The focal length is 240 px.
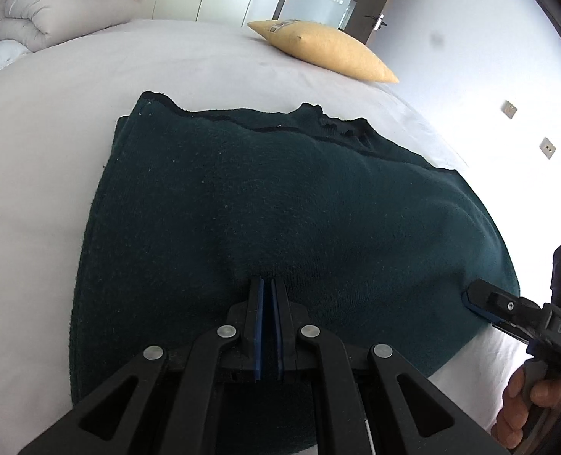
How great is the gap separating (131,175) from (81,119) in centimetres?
16.1

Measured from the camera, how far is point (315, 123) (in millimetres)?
268

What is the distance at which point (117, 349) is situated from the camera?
0.071m

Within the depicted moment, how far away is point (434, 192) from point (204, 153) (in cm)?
23.3

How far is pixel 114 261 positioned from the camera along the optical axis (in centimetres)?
9.0

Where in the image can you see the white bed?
[42, 151]

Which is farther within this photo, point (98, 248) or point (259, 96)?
point (259, 96)

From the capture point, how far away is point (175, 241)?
0.110m

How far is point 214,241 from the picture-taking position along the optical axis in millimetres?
119

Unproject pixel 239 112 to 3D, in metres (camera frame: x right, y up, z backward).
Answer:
(-0.041, 0.117, -0.219)

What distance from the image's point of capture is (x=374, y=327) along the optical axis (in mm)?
122

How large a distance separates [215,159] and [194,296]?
9.2cm

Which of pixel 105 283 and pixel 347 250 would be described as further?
pixel 347 250

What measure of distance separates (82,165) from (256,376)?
0.202 metres

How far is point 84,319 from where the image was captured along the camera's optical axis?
7.0 cm

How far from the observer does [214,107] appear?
25.3 cm

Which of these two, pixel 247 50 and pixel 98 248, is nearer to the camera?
pixel 98 248

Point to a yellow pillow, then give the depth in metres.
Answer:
[324,50], 0.555 metres

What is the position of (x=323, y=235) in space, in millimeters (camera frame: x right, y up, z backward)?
(26, -5, -145)

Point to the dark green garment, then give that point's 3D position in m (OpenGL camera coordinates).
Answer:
[271, 208], at (-0.006, 0.011, -0.140)

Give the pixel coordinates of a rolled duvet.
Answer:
(54, 13)
